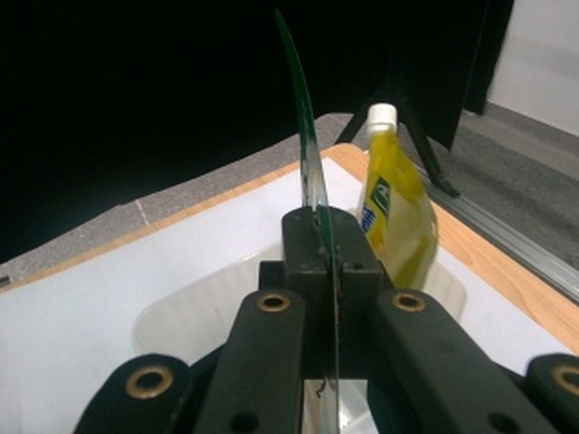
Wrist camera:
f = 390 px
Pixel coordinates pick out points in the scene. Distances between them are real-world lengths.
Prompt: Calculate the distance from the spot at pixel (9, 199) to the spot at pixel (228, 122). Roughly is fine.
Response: roughly 0.71 metres

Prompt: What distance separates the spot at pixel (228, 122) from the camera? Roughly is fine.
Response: Roughly 1.37 metres from the viewpoint.

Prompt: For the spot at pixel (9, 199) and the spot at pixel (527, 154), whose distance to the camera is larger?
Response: The spot at pixel (527, 154).

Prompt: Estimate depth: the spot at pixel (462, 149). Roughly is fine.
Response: 1.65 metres, roughly.

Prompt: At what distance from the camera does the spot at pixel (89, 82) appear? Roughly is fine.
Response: That's 1.06 metres.

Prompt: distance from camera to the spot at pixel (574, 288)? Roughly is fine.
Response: Around 1.12 metres.

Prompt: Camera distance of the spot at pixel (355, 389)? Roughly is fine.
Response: Looks like 0.33 metres.

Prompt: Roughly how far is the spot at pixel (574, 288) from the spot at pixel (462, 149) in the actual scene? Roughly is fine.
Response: Straight line: 0.72 metres.

